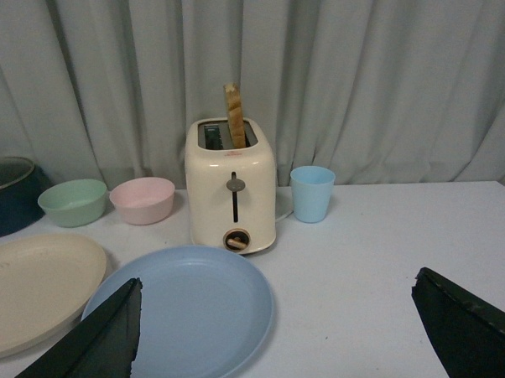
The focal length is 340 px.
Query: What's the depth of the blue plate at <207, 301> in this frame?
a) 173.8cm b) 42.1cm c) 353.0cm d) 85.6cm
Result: b
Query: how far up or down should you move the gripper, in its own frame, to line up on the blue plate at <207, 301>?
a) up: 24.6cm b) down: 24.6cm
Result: b
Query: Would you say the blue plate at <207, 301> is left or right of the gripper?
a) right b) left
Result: b
